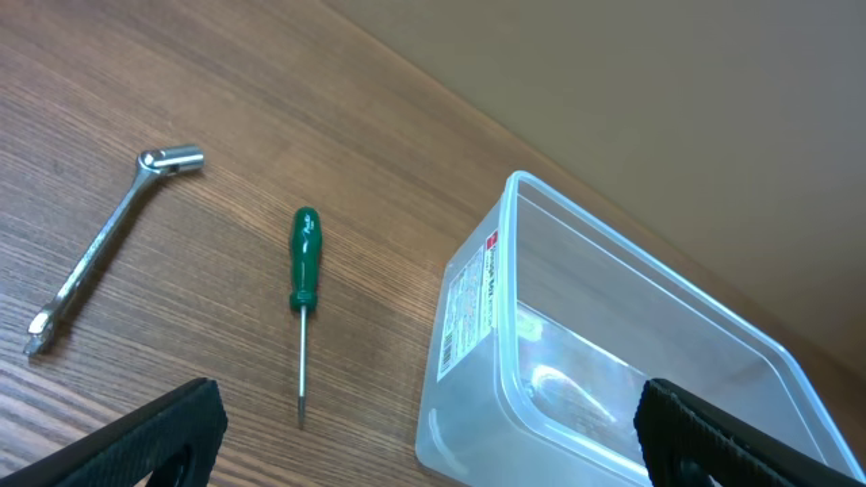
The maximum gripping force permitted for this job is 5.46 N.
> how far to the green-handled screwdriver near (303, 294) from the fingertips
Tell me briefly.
Something like 17.2 cm.
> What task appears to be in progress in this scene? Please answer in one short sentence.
The task appears to be placing the tools into the clear plastic container.
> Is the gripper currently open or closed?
The gripper is open.
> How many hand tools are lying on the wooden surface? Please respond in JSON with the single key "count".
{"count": 2}
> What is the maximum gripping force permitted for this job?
5.46 N
